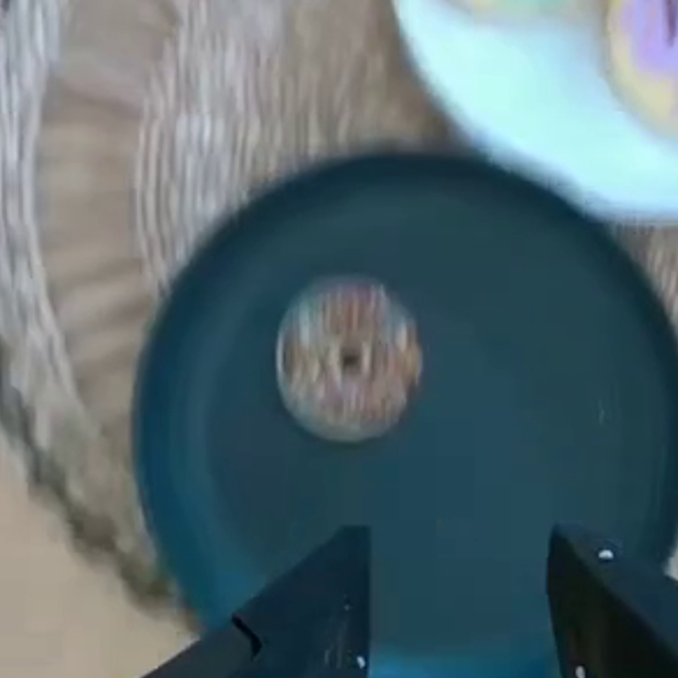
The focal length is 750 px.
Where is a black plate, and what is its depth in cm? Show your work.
Location: (539, 437)
Edges: (170, 297), (665, 559)
Span in the image = √((665 − 170)² + (559 − 297)²) = 560 px
True span ≈ 19.2 cm
Distance = focal length × true span / span in the image = 750 × 19.2 / 560 = 25.7 cm
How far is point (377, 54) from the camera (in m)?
0.286
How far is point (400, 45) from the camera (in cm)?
28.7
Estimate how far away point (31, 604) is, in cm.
25.1
